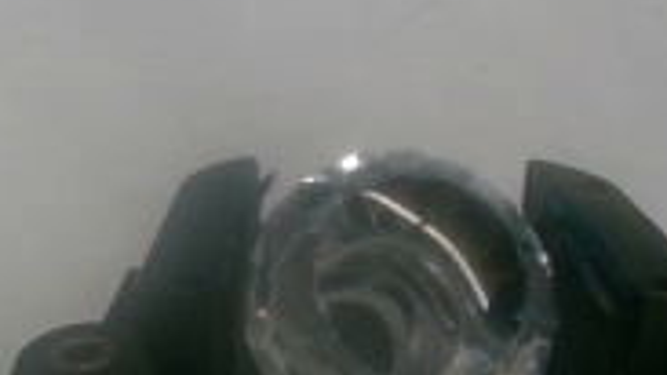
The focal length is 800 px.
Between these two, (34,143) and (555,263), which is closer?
(555,263)

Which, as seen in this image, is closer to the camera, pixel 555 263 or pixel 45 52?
pixel 555 263

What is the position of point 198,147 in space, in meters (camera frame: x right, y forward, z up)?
(-0.032, 0.188, 0.009)

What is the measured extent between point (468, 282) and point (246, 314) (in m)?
0.025

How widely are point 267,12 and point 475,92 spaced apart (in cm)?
5.8

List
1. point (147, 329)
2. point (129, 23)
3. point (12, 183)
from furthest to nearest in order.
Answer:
point (129, 23)
point (12, 183)
point (147, 329)

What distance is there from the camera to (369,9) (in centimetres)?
21.6

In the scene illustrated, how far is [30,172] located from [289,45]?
0.072 metres

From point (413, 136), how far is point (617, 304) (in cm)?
12.4

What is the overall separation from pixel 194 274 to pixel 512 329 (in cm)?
3.4

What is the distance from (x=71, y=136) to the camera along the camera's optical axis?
0.183m

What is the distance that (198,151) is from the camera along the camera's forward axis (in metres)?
0.187

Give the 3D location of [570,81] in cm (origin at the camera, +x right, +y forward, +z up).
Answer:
(6.4, 21.6, 2.9)

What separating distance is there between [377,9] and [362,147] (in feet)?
0.145

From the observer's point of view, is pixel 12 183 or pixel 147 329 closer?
pixel 147 329

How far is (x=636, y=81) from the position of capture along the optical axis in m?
0.220

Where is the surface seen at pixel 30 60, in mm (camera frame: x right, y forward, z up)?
(-73, 191, 31)

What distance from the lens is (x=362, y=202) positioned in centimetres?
9.0

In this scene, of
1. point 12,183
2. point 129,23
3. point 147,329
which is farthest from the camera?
point 129,23

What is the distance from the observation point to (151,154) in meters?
0.185

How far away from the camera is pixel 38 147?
181 mm

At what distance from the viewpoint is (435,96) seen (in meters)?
0.206

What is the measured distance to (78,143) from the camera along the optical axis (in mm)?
183
